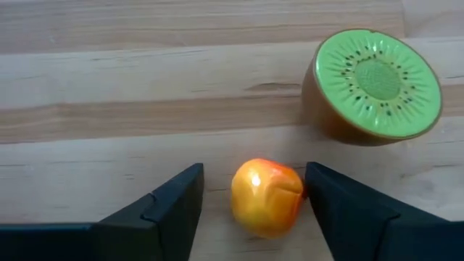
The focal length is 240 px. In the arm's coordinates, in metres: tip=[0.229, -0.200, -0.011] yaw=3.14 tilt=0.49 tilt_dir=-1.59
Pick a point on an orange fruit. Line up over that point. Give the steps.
Orange fruit: pixel (266, 197)
Where the gripper would land: (259, 170)
Offset right in the picture ≈ 0.000 m
Offset up in the picture ≈ -0.009 m
Picture right, in the arm's axes = (cos(yaw), sin(yaw)) = (cos(3.14), sin(3.14)) = (-1.000, 0.002)
Picture up, in the arm's axes = (-sin(yaw), cos(yaw)) = (-0.002, -1.000)
Move = offset right × picture right + offset up × picture up = 0.000 × (-1.000, 0.002) + (-0.009) × (-0.002, -1.000) = (0.000, 0.009) m
New position = tip + move = (0.229, -0.200) + (0.000, 0.009) = (0.229, -0.191) m
Distance to move = √(0.000² + 0.009²) = 0.009 m
Lined up to begin with (within 0.02 m)? 0.009 < 0.02, so yes
